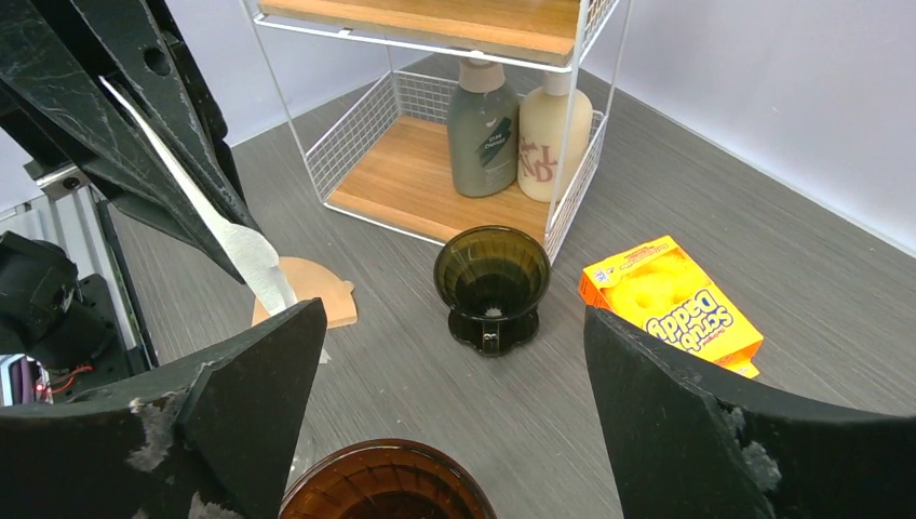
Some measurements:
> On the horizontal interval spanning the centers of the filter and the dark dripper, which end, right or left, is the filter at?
left
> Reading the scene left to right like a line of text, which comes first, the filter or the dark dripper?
the filter
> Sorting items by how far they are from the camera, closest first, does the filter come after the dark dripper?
no
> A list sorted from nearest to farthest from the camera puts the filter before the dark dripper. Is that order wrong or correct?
correct
